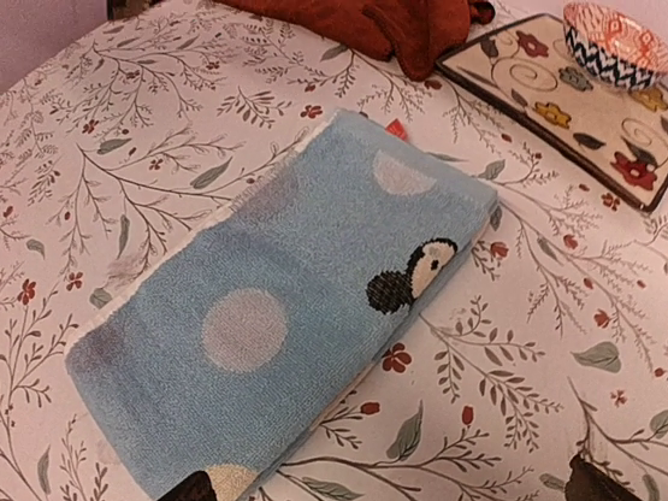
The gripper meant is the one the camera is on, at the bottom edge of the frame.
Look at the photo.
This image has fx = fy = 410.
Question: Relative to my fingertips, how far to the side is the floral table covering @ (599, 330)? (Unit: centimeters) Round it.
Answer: right 13 cm

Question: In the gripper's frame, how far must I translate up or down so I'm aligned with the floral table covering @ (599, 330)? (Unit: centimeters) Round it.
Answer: down 3 cm

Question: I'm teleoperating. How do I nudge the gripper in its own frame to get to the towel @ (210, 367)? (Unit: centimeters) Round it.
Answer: left 9 cm, down 3 cm, forward 9 cm

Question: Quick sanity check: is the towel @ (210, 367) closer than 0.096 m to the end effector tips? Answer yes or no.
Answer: no

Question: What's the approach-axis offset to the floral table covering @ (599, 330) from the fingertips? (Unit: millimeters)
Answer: 127 mm

